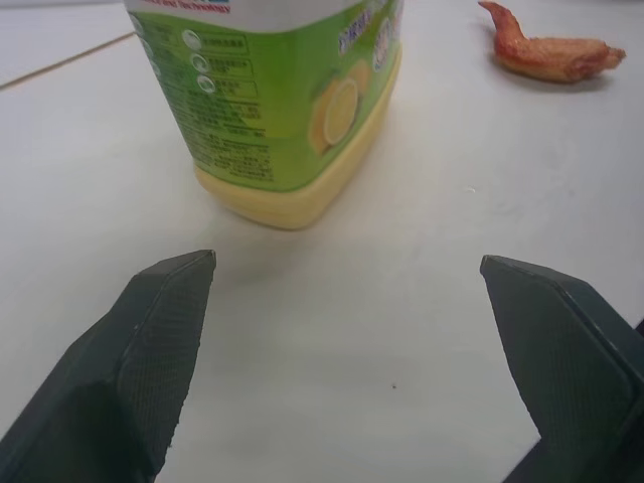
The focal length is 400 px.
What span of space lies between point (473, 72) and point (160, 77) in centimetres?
22.8

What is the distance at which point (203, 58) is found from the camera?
0.123m

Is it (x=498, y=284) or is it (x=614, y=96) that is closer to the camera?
(x=498, y=284)

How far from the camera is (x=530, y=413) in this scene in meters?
0.078

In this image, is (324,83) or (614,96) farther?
(614,96)

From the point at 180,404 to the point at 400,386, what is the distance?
94mm

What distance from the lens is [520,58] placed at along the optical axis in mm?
268

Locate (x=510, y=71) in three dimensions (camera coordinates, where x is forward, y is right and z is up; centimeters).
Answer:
(27.9, 13.5, 12.2)

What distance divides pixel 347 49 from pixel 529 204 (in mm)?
129

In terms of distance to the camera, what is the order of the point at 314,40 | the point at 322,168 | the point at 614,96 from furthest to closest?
the point at 614,96 > the point at 322,168 > the point at 314,40

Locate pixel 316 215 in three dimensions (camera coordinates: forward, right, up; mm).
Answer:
(193, -2, 13)

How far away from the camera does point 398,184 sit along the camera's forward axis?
22.2 centimetres

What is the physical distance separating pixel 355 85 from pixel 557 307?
5.03 inches

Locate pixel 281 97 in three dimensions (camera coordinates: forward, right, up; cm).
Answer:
(13.6, -1.3, 5.0)

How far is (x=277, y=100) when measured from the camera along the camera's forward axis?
0.136m

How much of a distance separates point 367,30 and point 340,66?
0.022 meters

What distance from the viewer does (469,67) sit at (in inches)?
11.22

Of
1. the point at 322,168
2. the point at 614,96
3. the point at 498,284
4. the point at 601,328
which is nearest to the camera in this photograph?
the point at 601,328

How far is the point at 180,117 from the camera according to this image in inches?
6.01

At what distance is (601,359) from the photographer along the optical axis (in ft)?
0.198

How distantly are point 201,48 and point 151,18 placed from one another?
1.7cm

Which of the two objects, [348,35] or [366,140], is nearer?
[348,35]

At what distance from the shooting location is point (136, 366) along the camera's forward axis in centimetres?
6.0
